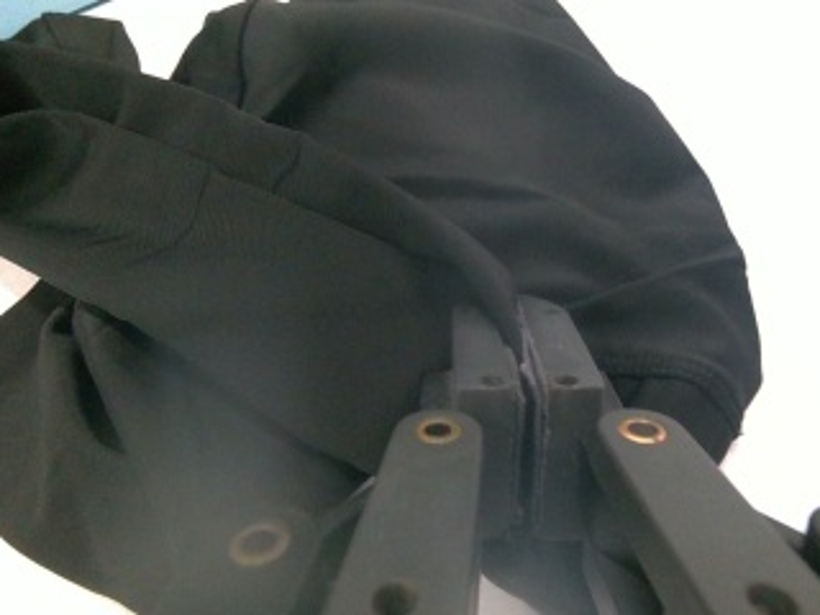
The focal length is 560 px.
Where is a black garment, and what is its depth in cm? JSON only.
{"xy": [393, 160], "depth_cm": 18.1}
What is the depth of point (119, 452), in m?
0.125
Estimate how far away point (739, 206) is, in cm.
18.0
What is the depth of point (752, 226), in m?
0.174
